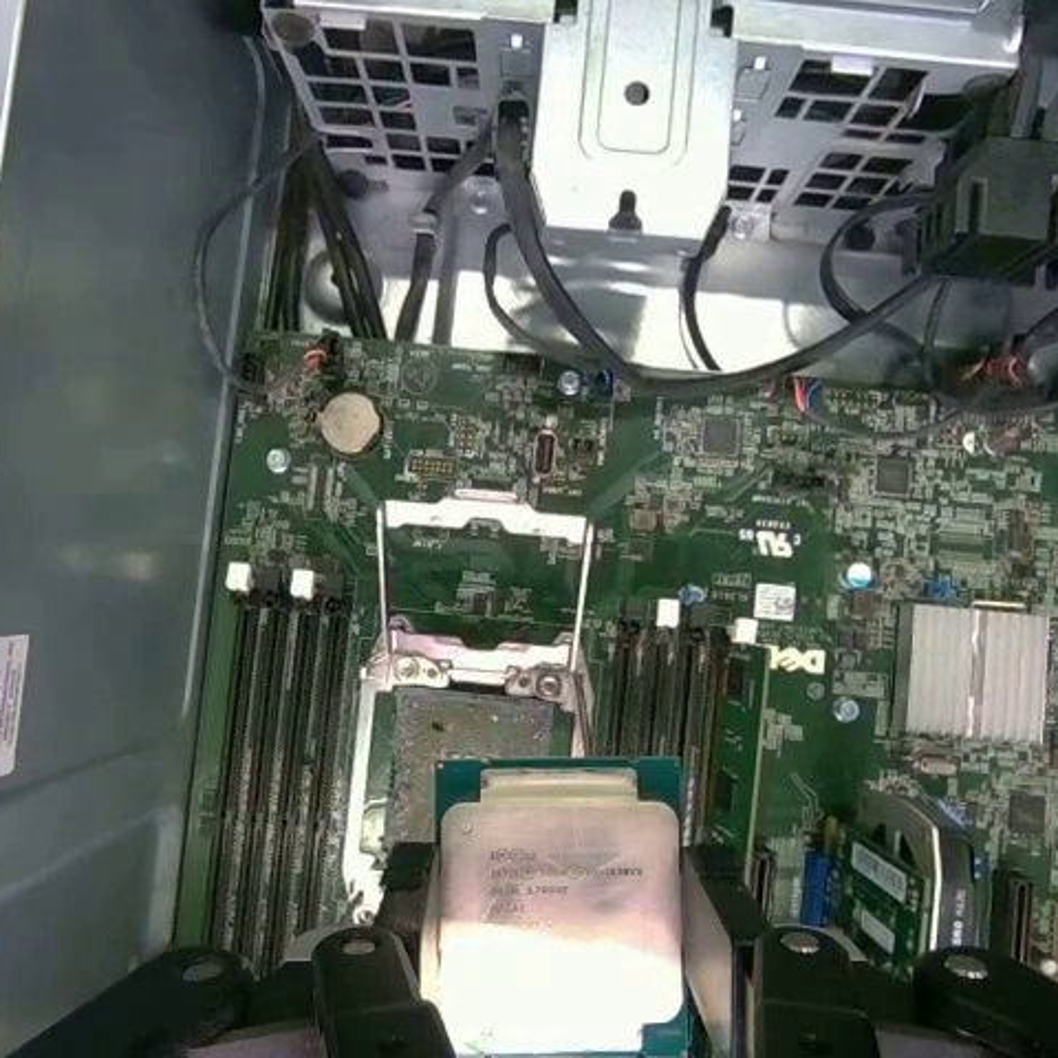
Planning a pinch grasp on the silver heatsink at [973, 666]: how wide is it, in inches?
1.8 inches.
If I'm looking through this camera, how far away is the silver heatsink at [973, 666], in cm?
27.5 centimetres.
